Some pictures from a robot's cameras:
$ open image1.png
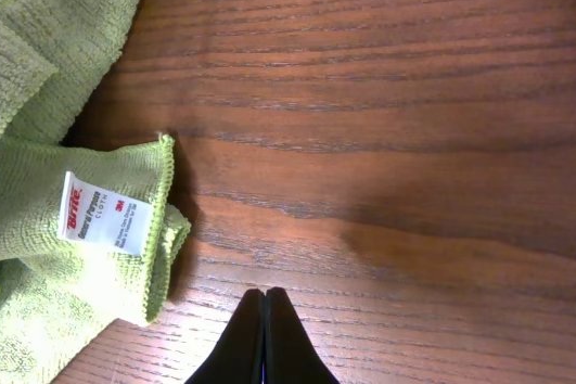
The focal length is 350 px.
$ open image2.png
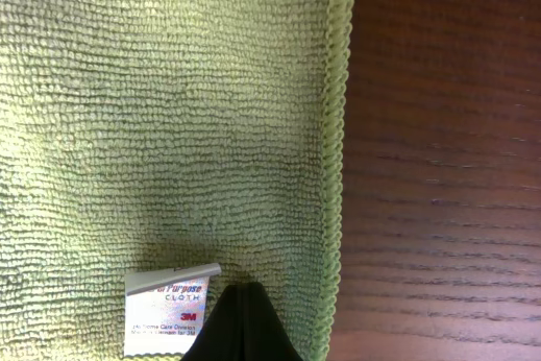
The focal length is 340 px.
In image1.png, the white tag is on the left.
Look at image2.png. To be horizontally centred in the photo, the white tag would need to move right.
